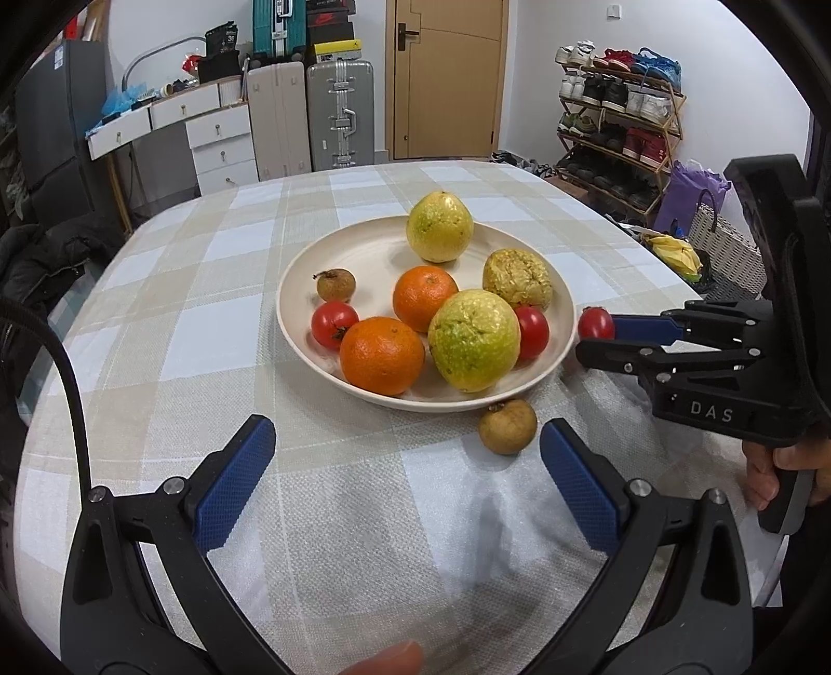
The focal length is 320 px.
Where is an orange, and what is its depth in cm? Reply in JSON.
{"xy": [382, 352], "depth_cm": 18.4}
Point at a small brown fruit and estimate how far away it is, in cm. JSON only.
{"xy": [509, 425], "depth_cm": 16.5}
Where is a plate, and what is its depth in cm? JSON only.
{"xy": [373, 249], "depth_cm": 33.7}
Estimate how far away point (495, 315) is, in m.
0.18
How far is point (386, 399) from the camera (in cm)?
17.4
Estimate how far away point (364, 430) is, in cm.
19.5
